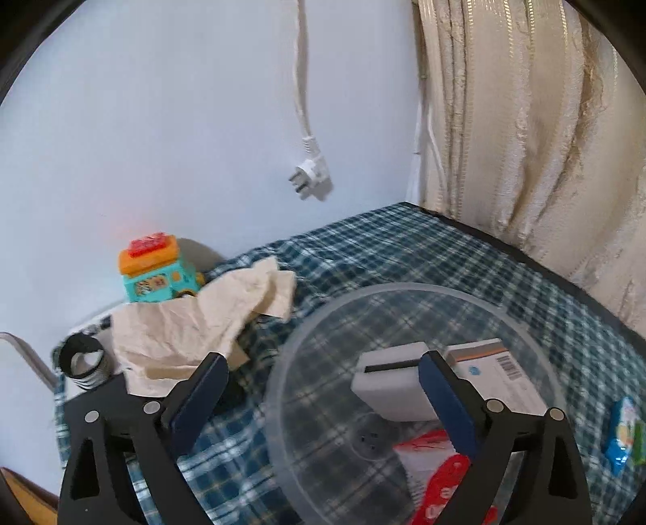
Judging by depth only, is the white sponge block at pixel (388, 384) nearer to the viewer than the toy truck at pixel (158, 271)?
Yes

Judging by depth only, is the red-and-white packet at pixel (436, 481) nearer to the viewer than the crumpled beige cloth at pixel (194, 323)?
Yes

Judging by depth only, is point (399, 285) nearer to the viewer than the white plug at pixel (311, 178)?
Yes

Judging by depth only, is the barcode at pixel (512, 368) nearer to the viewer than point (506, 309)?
Yes

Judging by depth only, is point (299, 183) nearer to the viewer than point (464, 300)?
No

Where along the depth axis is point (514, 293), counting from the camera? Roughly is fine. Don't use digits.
Twenty-seven centimetres

